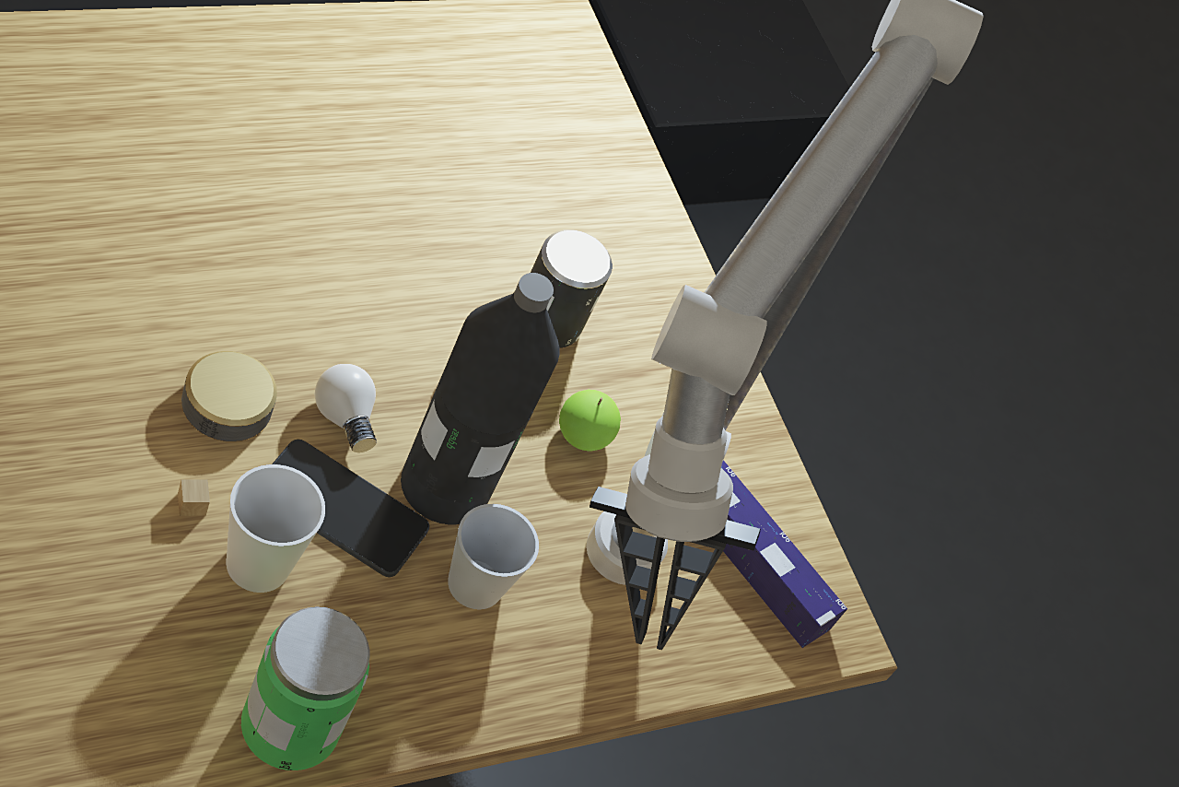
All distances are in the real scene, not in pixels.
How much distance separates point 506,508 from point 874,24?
2448 millimetres

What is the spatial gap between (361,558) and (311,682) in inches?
9.95

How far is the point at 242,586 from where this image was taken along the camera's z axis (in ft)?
5.588

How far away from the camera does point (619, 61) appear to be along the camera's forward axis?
3.322 m

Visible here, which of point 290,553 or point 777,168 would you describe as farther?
point 777,168

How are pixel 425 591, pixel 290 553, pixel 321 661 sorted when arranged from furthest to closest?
pixel 425 591, pixel 290 553, pixel 321 661

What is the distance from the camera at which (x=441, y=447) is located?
1.727 meters

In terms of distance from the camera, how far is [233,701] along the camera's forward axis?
164.0 centimetres

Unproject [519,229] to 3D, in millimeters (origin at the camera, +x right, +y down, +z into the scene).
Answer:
(-75, -175, 2055)

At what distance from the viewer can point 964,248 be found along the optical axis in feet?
11.898

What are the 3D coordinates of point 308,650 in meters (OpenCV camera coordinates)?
(-0.224, 0.204, 1.528)

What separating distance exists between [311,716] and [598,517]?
0.429 meters

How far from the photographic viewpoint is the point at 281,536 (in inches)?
68.02

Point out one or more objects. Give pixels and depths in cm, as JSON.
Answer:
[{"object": "jar", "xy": [305, 688], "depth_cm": 150.9}, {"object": "bottle", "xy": [482, 403], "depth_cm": 165.9}]

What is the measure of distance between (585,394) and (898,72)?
0.619 meters

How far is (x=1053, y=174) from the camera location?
383.2 cm

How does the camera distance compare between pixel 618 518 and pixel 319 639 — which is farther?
pixel 319 639

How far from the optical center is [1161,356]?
362.1cm
